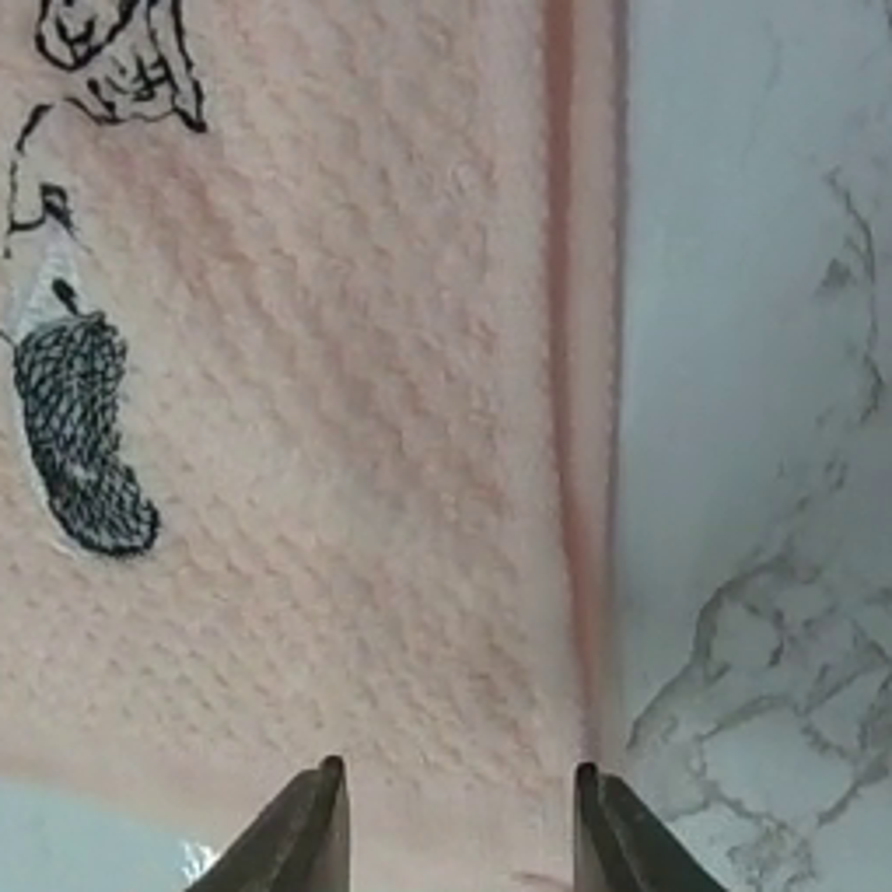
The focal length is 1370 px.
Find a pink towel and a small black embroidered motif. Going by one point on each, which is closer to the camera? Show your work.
Pink towel: at (194, 82), depth ≈ 15.0 cm
Small black embroidered motif: at (71, 362), depth ≈ 17.0 cm
Comparison: 15.0 < 17.0
Closer: pink towel
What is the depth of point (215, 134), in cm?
15.2
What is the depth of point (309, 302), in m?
0.156
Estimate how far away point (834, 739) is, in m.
0.157
